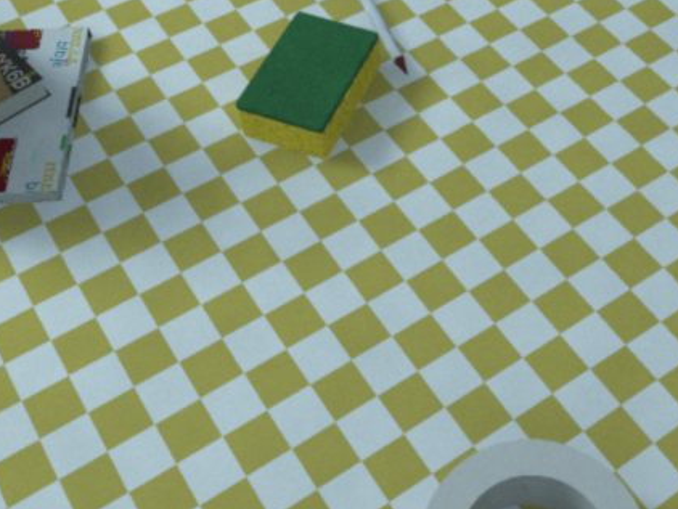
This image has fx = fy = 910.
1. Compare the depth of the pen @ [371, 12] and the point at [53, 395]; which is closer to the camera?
The point at [53, 395]
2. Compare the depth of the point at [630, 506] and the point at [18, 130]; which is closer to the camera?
The point at [630, 506]
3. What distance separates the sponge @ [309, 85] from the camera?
~64.3 cm
